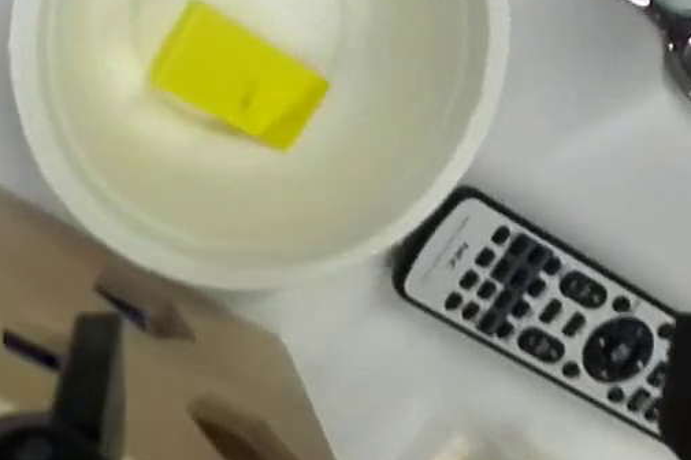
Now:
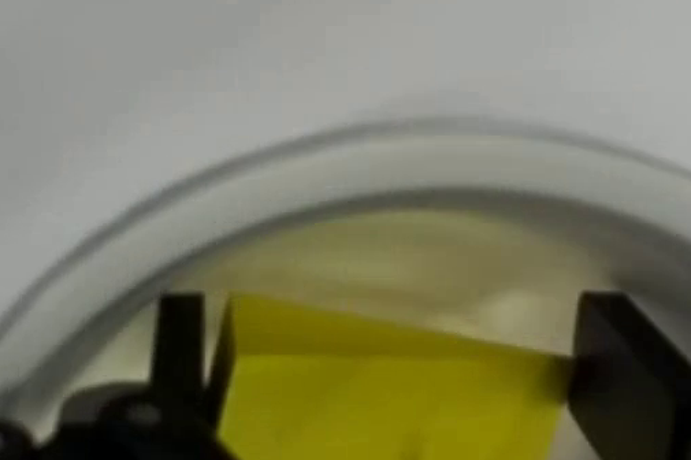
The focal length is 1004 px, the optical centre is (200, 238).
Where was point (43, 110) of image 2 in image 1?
out of view
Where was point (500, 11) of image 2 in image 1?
out of view
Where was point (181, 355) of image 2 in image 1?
on the gripper
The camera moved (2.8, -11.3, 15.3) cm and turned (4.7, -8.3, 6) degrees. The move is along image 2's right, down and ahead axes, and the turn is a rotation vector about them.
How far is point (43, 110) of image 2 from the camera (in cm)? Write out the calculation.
In image 1: out of view, so can't triangulate
Depth by eye: about 17.9 cm
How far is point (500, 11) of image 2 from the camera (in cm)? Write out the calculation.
In image 1: out of view, so can't triangulate
Depth by eye: about 18.1 cm
